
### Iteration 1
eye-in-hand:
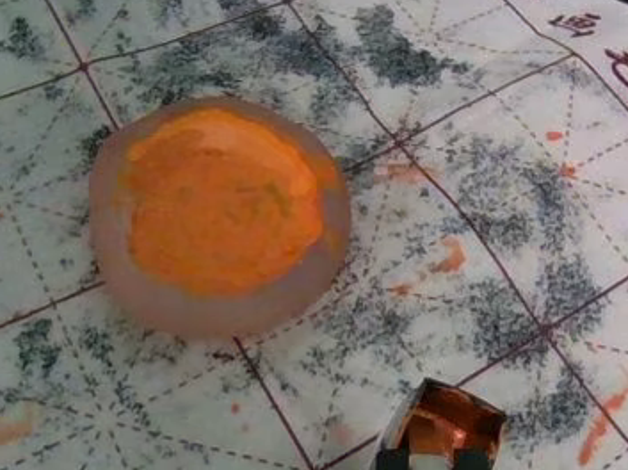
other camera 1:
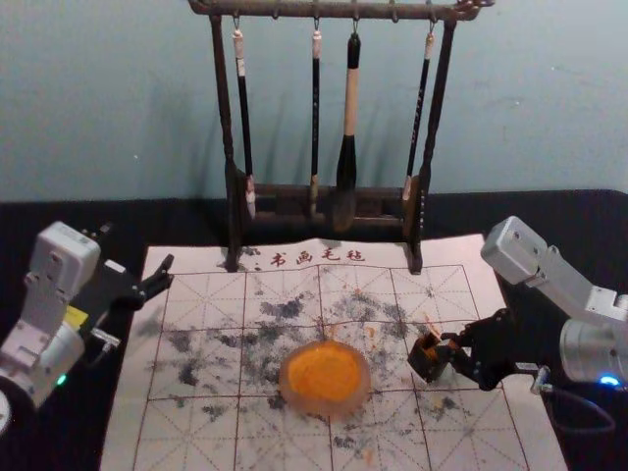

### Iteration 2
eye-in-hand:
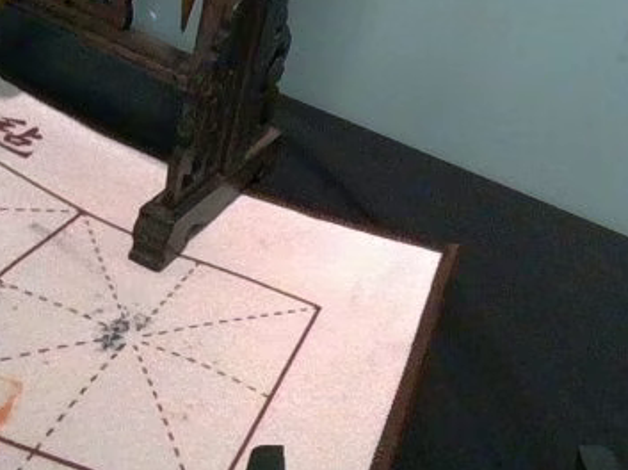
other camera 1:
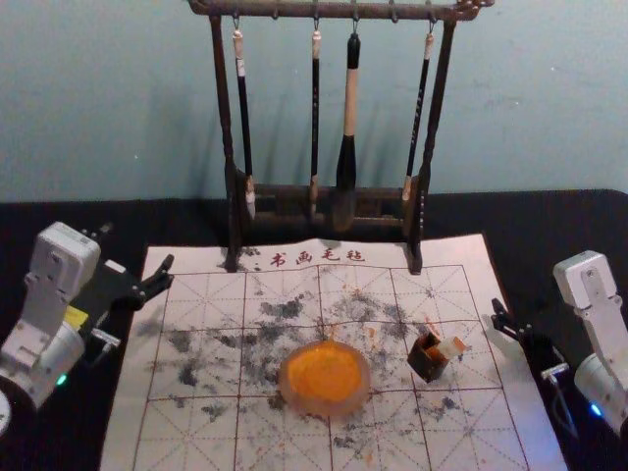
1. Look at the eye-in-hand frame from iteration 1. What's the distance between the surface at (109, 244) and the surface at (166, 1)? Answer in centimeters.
about 14.1 cm
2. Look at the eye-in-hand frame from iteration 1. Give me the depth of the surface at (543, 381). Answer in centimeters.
about 24.3 cm
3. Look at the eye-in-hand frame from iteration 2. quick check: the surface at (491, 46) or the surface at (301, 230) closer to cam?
the surface at (301, 230)
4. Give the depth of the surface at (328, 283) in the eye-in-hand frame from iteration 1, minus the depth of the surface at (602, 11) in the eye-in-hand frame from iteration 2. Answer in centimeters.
-8.2 cm
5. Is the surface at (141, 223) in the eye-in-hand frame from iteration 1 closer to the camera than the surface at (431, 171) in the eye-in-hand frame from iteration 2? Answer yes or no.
yes
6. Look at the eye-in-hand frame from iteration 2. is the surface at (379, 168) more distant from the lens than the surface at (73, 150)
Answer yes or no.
yes
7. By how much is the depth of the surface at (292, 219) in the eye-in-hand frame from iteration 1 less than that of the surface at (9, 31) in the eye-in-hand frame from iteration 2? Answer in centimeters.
12.0 cm
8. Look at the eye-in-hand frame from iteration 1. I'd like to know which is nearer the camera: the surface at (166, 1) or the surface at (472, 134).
the surface at (472, 134)
